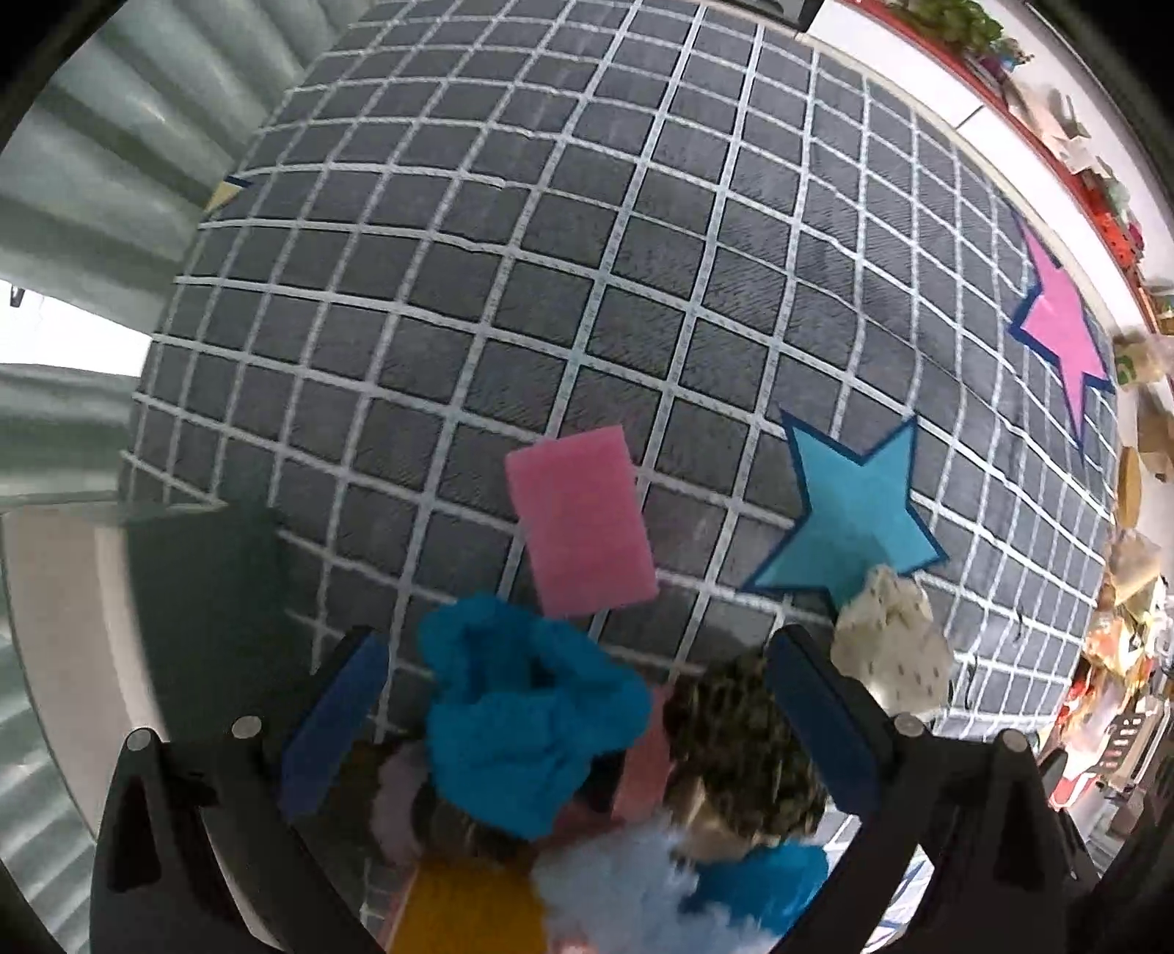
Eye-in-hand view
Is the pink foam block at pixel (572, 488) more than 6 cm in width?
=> nope
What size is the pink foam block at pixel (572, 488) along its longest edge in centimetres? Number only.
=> 6.5
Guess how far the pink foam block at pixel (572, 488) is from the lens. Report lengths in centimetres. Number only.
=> 16.2
